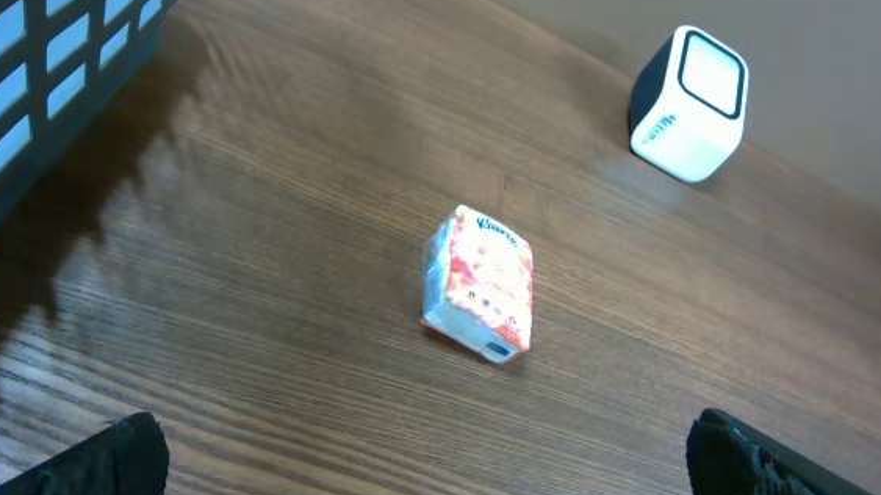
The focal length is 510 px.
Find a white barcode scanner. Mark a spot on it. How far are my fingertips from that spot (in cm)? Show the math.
Where the fingertips would meet: pixel (424, 439), depth ~ 9.5 cm
White barcode scanner: pixel (690, 86), depth ~ 45.0 cm
Forward = object depth - fingertip depth = 45.0 - 9.5 = 35.5 cm
Right of the fingertips ~ 23.4 cm
Down from the fingertips ~ -18.8 cm
Total distance = sqrt(forward**2 + right**2 + down**2) = sqrt(35.5**2 + 23.4**2 + (-18.8)**2) = 46.5 cm
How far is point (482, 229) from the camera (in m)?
0.28
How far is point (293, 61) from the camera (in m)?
0.35
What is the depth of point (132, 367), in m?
0.20
